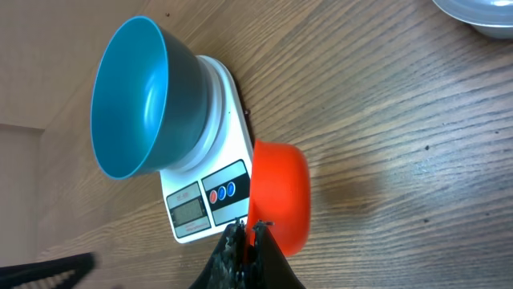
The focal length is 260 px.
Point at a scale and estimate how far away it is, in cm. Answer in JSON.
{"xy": [205, 181], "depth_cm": 29.6}
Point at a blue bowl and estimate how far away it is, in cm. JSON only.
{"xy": [148, 103], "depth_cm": 34.2}
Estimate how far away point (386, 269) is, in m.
0.194
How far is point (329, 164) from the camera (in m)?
0.230
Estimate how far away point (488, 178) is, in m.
0.164
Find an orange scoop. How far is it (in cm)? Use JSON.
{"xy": [280, 177], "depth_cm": 12.6}
